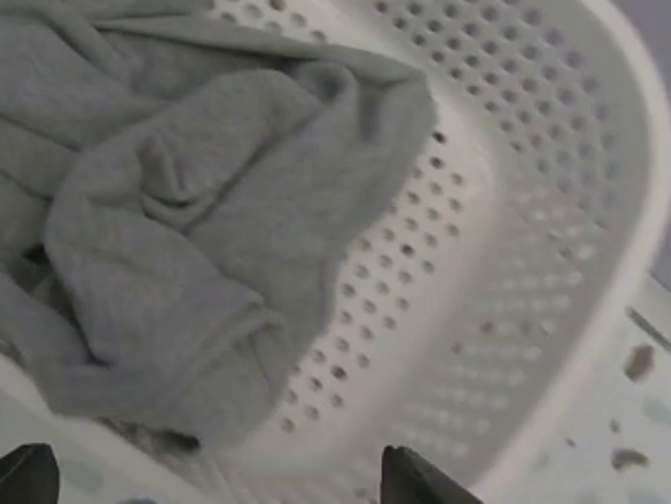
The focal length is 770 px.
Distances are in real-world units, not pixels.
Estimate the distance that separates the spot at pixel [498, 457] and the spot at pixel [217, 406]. Approximately 9.7 centimeters
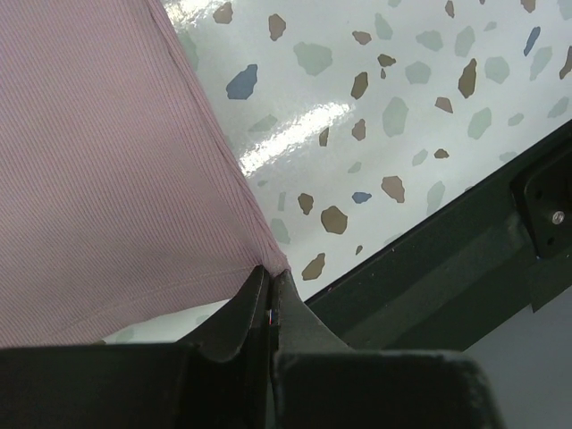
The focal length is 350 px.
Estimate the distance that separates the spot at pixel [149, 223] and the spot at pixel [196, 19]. Approximately 9.5 centimeters
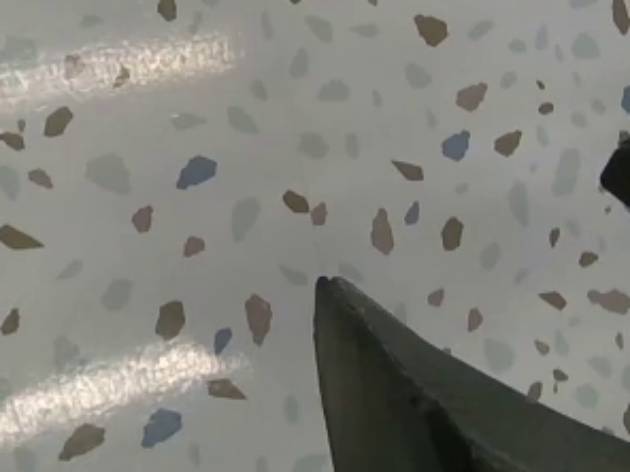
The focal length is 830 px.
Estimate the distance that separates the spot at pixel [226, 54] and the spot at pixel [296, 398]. Approximately 14.9 centimeters
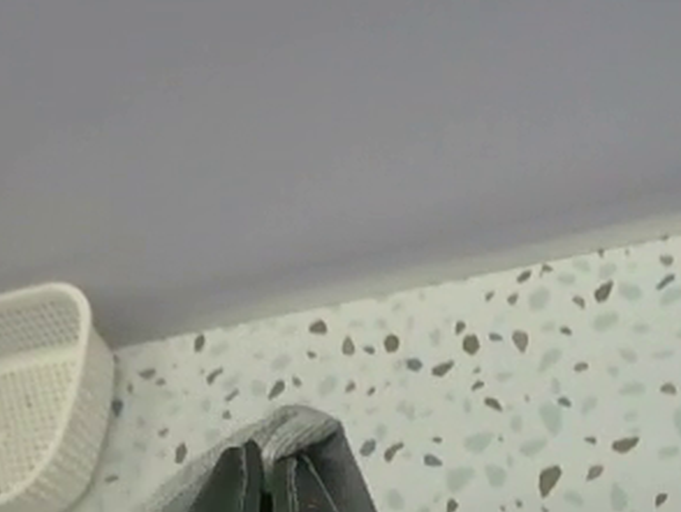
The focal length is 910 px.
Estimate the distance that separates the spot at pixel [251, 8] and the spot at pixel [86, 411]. Approximately 39.1 centimeters
